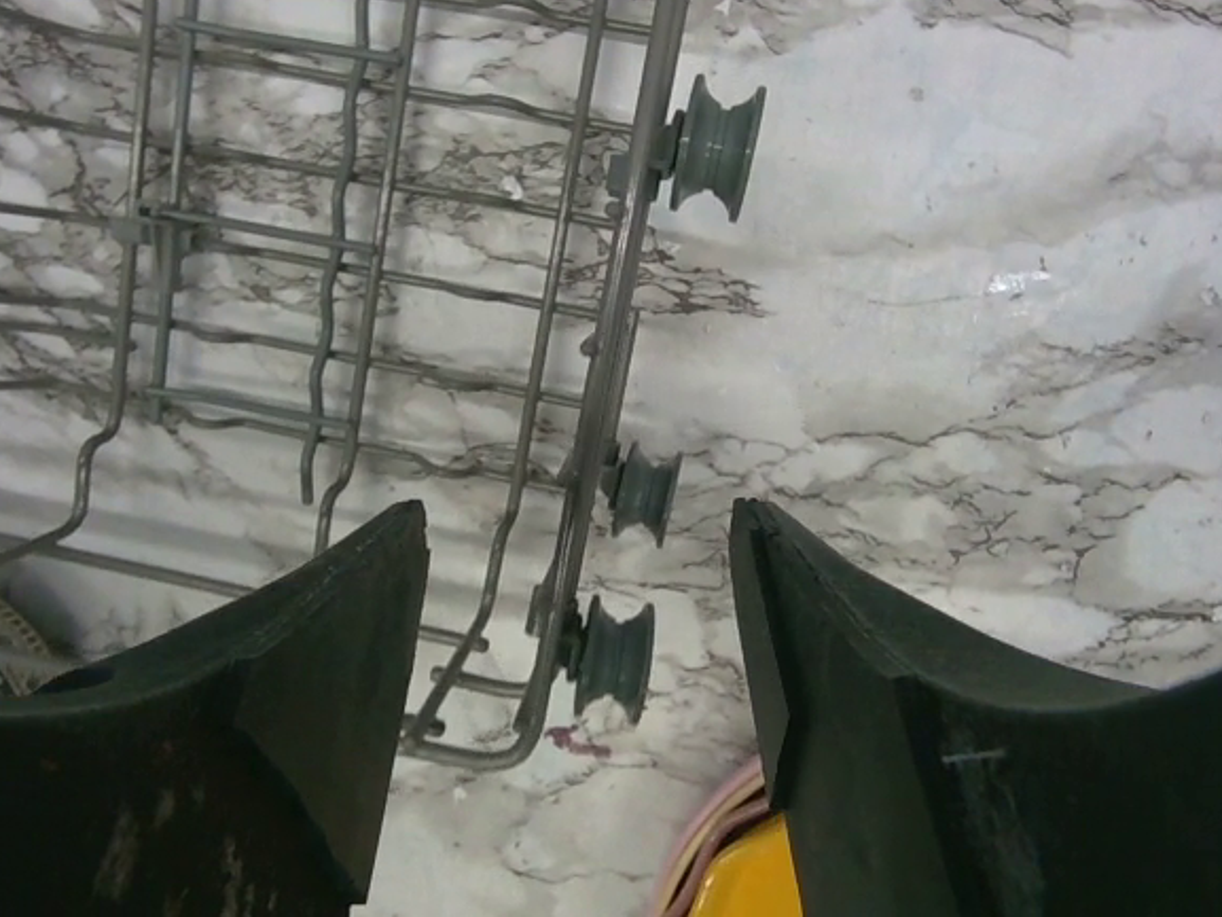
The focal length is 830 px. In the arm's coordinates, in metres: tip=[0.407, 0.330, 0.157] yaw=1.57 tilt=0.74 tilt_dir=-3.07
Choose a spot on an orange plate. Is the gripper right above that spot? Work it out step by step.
Orange plate: at (750, 879)
Spot straight below the gripper: (624, 421)
Offset right in the picture ≈ 0.040 m
Offset up in the picture ≈ -0.141 m
Picture right, in the arm's axes = (cos(yaw), sin(yaw)) = (cos(1.57), sin(1.57)) = (0.001, 1.000)
Picture up, in the arm's axes = (-sin(yaw), cos(yaw)) = (-1.000, 0.001)
Move = offset right * picture right + offset up * picture up = 0.040 * (0.001, 1.000) + (-0.141) * (-1.000, 0.001) = (0.141, 0.040) m
Target = tip + move = (0.407, 0.330) + (0.141, 0.040) = (0.548, 0.370) m
Length of the move = sqrt(0.141^2 + 0.040^2) = 0.147 m
Lined up (within 0.02 m)? 0.147 >= 0.02, so no
